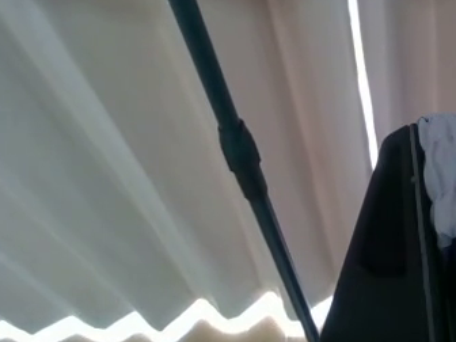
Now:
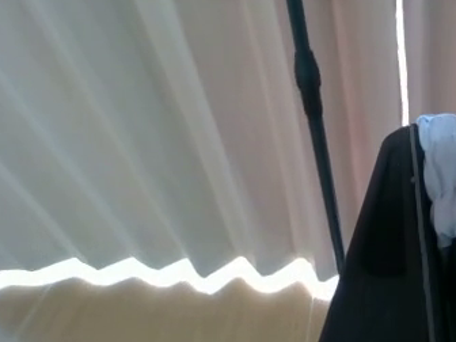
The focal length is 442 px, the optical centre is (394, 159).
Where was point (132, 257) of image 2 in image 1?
[71, 315]
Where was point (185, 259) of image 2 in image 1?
[134, 313]
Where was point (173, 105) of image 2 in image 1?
[88, 154]
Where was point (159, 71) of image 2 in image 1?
[62, 118]
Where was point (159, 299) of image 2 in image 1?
out of view
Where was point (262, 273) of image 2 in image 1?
[227, 316]
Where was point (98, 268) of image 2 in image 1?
[32, 332]
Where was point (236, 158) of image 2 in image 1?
[178, 205]
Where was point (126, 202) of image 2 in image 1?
[54, 260]
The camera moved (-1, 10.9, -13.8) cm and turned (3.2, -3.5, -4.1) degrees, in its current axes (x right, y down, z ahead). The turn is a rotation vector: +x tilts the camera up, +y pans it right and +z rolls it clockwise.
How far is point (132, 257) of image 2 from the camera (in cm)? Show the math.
Same point in image 1: (71, 315)
Lens distortion: too large to triangulate
Estimated depth ≈ 124.5 cm
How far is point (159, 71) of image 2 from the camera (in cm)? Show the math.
Same point in image 1: (62, 118)
Lens distortion: too large to triangulate
Estimated depth ≈ 83.0 cm
